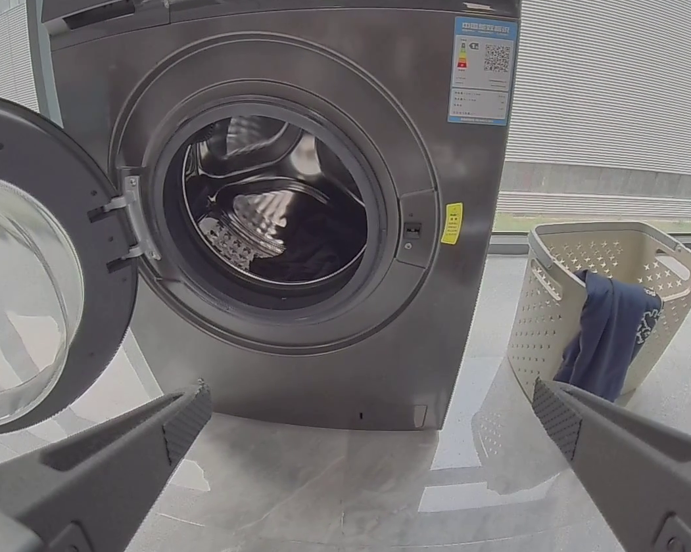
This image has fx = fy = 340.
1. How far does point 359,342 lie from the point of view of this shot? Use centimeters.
Approximately 51.8cm
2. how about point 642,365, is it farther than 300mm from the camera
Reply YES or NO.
YES
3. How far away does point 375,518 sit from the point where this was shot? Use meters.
Approximately 0.538m
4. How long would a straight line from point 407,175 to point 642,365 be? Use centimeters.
Approximately 70.7cm
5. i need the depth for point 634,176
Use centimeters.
Approximately 106.1cm
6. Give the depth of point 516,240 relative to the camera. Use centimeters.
Approximately 119.9cm
